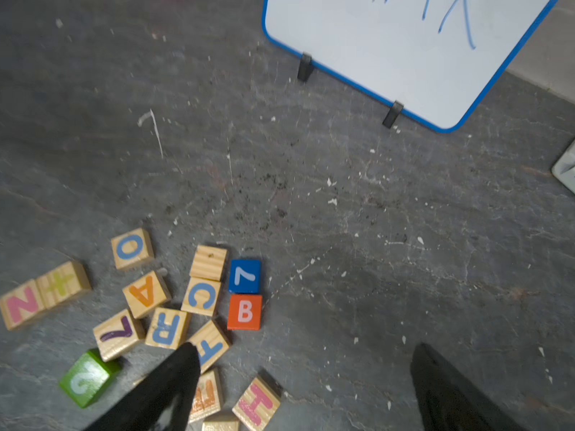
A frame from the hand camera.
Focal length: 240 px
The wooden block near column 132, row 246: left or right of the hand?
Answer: Left.
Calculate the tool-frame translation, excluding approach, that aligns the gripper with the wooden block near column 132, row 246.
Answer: 7.0 in left, 1.7 in down.
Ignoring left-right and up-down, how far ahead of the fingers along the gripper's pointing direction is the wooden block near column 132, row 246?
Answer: 5.4 in.
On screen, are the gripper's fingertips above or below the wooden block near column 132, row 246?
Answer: Below.
